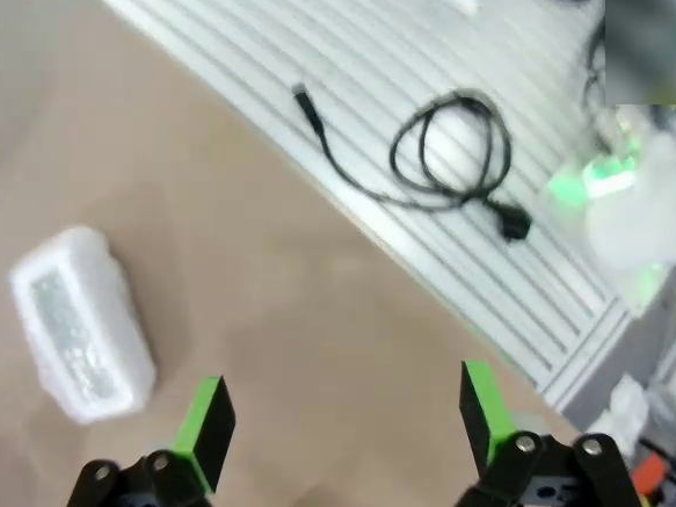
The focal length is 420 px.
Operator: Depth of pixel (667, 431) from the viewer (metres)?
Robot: 1.074 metres, roughly.
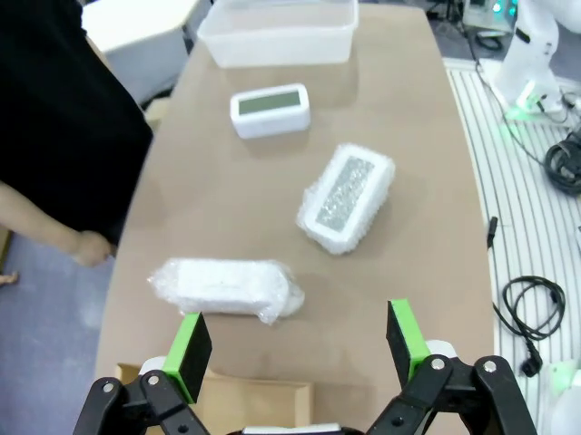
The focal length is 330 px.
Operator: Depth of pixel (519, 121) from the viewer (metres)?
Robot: 0.678 metres, roughly.
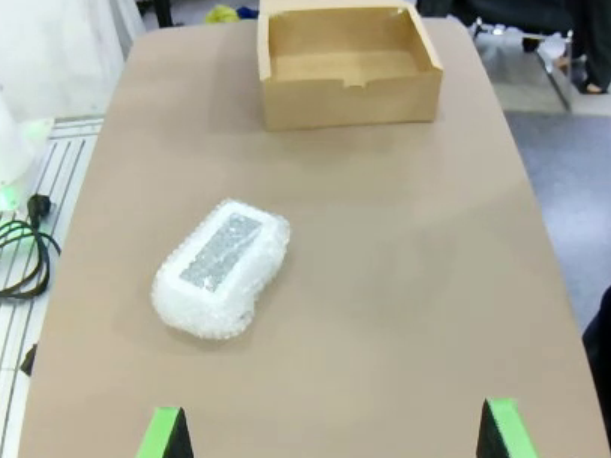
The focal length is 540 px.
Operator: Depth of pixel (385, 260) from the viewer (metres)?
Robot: 0.609 metres, roughly.
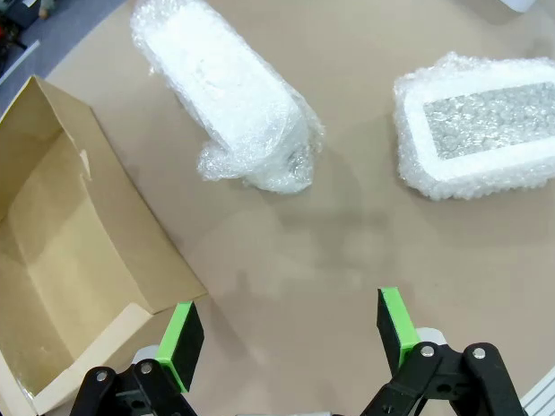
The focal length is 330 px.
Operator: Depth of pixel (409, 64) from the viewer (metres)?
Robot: 0.247 metres, roughly.
